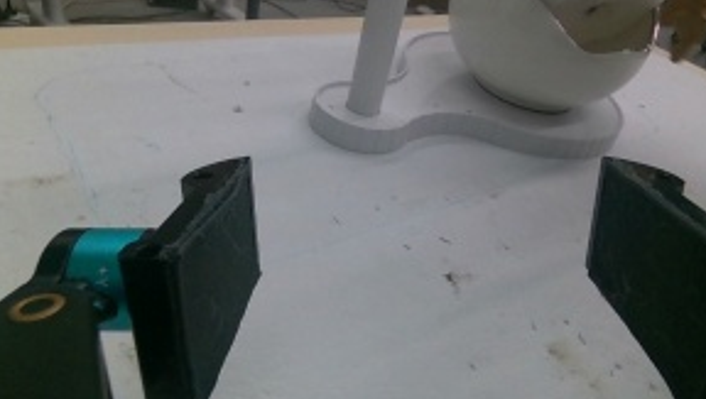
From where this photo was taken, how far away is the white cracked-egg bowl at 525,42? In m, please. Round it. 0.30 meters
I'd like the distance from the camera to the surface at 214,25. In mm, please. 395 millimeters
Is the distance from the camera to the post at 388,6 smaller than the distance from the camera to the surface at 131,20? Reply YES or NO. YES
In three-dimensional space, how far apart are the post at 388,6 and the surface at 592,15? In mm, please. 137 millimeters
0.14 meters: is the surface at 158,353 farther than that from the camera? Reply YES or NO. NO
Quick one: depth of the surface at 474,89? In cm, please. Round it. 36 centimeters
